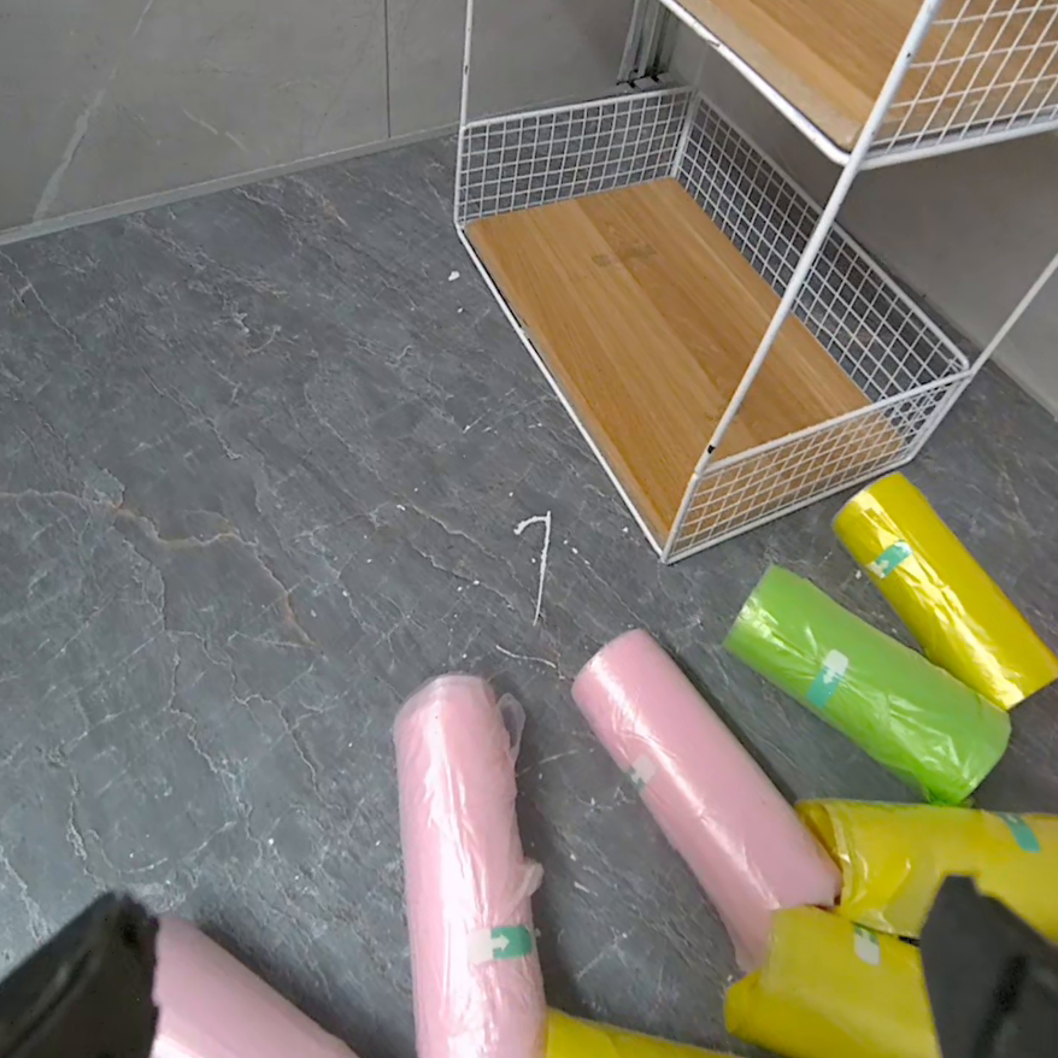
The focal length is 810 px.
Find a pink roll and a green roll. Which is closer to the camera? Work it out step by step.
Pink roll: at (727, 818), depth ≈ 34.8 cm
Green roll: at (887, 698), depth ≈ 39.2 cm
Compare the depths: 34.8 < 39.2
Closer to the camera: pink roll
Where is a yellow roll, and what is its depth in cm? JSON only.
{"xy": [976, 638], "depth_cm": 42.4}
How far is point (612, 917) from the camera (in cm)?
35.8
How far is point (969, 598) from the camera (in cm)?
43.1
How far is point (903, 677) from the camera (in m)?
0.395
